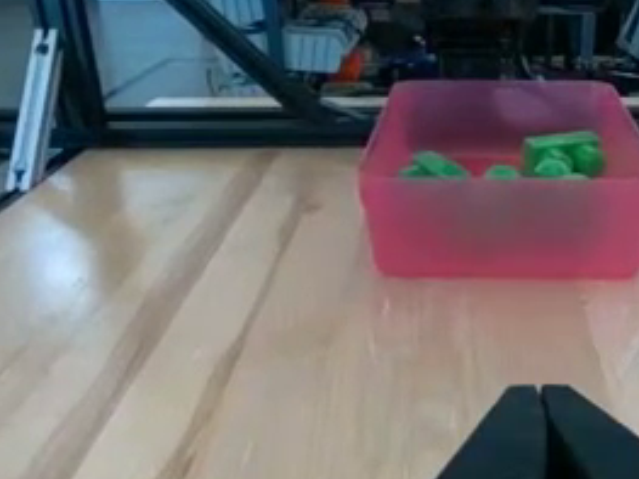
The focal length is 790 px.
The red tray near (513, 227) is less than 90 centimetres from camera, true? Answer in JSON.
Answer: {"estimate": true}
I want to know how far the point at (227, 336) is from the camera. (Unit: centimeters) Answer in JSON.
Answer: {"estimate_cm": 43.8}
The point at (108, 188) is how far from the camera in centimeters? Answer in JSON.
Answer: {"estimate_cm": 67.8}
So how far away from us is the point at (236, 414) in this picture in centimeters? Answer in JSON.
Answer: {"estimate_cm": 37.3}
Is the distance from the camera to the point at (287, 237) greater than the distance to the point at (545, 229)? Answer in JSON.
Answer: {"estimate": true}
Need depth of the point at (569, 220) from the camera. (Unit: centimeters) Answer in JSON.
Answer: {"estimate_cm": 44.4}
